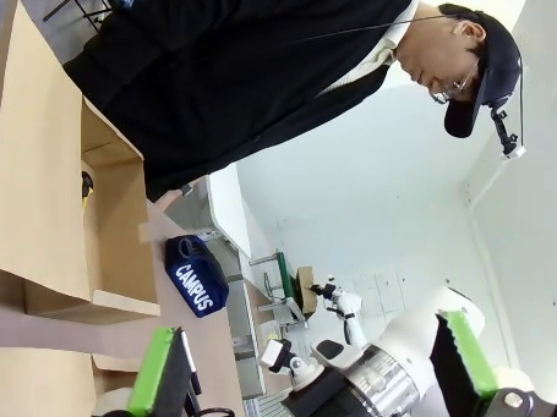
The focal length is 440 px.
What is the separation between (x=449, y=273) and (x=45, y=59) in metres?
3.440

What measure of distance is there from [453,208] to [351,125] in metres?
1.263

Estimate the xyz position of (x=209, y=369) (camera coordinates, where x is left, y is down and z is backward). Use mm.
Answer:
(158, 369, -965)

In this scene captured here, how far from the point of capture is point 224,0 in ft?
1.807

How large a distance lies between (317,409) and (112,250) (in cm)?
36.2

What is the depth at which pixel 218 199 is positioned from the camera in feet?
5.218

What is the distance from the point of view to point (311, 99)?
2.380 feet

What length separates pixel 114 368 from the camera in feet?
1.337

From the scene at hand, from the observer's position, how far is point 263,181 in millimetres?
3512

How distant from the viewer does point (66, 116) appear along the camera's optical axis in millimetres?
416

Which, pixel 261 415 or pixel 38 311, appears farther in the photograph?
pixel 261 415

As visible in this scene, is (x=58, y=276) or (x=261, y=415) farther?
(x=261, y=415)

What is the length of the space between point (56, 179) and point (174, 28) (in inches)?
11.53

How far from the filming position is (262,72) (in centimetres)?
64.8

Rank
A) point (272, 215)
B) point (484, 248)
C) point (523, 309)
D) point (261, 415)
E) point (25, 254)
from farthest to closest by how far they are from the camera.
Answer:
1. point (272, 215)
2. point (484, 248)
3. point (523, 309)
4. point (261, 415)
5. point (25, 254)

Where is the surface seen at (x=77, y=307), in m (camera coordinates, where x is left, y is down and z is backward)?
(0.199, 0.097, -0.401)

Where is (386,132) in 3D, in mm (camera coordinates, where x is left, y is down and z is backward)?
(-785, -557, -3153)

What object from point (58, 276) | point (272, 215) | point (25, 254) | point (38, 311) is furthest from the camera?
point (272, 215)

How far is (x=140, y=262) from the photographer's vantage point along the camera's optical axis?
59.0 cm

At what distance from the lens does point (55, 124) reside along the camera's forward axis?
37.9 cm

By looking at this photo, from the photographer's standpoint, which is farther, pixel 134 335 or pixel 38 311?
pixel 134 335

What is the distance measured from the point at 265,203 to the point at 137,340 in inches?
121.97

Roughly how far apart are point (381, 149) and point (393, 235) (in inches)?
29.78
